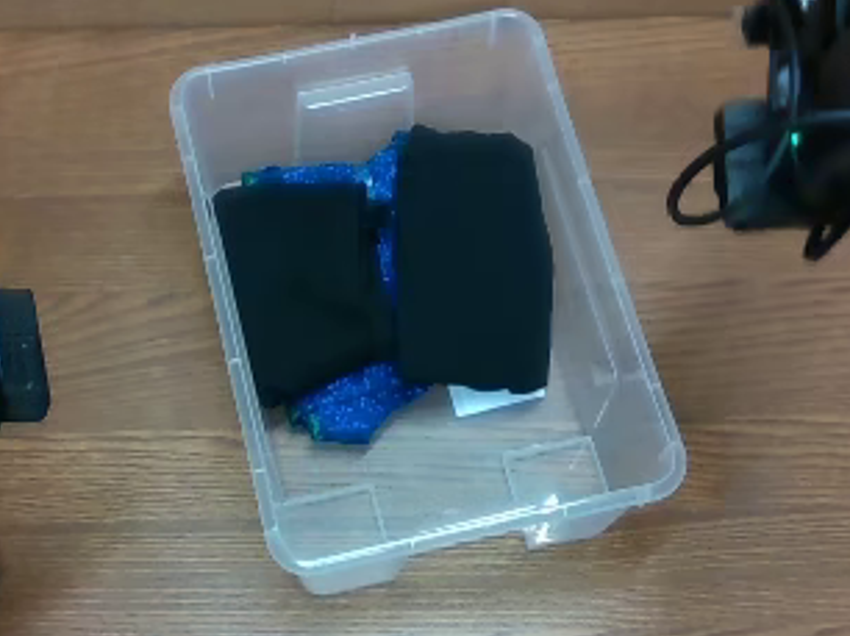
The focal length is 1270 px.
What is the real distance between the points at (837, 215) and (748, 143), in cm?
6.3
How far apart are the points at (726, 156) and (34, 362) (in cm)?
39.1
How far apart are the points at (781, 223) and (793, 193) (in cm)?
2.2
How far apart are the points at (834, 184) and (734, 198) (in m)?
0.056
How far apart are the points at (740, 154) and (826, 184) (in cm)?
5.7
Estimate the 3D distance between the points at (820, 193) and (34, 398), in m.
0.426
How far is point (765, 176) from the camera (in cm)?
69.9
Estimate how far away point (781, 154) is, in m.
0.675
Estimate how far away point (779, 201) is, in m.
0.698
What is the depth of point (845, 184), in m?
0.654
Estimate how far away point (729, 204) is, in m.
0.697
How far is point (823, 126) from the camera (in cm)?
62.6
